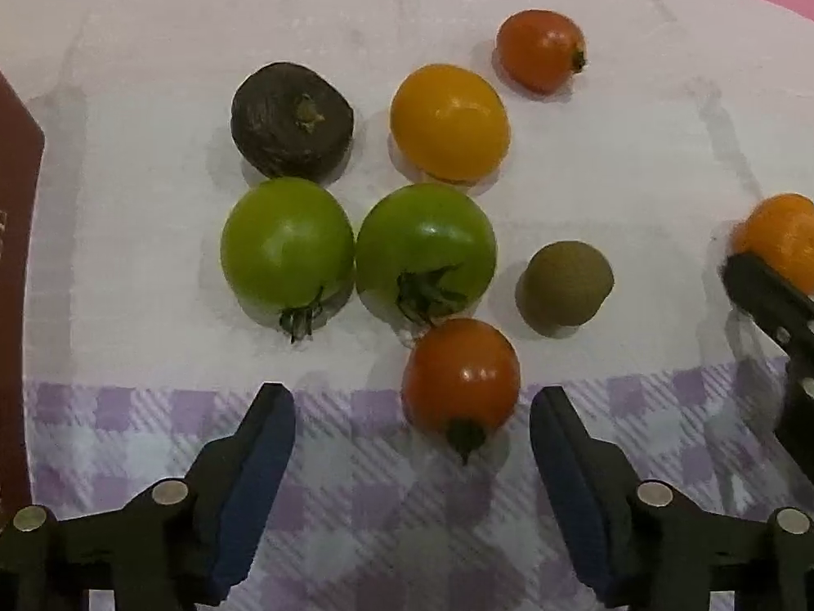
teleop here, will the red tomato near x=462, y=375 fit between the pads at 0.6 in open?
No
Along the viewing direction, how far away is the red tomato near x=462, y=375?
4.4 in
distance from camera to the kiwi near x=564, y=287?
5.1 in
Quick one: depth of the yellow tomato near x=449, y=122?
5.6 in
